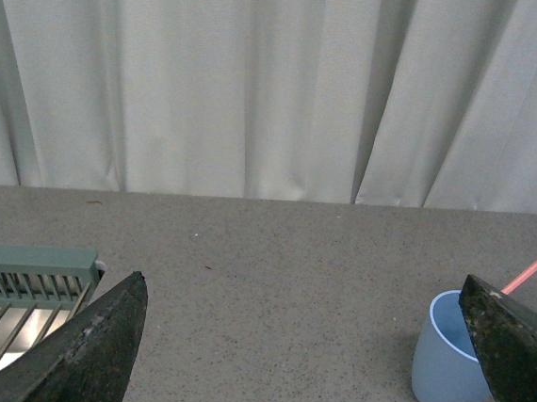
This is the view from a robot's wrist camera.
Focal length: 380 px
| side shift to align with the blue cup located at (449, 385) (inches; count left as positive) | -5.8 |
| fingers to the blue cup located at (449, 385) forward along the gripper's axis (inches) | 5.0 |
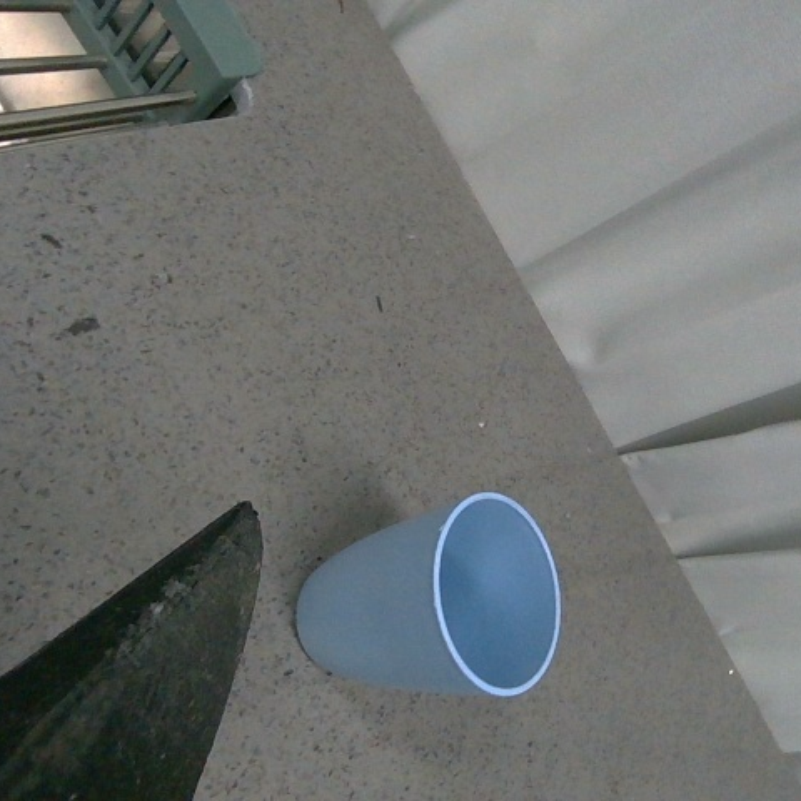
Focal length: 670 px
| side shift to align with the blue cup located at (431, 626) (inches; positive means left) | 0.9 |
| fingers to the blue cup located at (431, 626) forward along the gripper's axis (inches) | 3.5 |
